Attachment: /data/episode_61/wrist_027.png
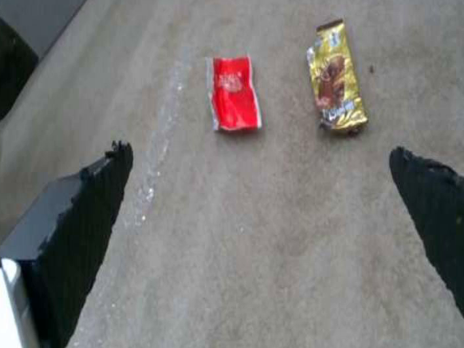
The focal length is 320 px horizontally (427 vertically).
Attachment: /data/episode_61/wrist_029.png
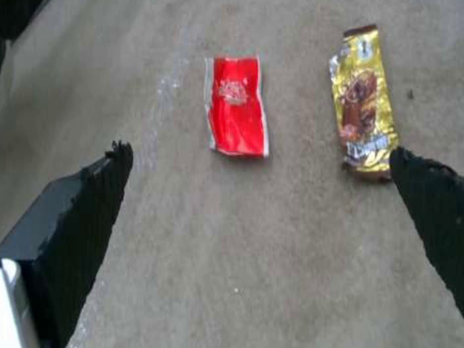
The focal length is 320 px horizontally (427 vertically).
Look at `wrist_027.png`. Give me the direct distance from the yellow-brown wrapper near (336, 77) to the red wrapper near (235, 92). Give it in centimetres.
17.7
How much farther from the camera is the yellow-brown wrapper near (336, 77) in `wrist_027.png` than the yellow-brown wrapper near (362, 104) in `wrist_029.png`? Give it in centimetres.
11.1
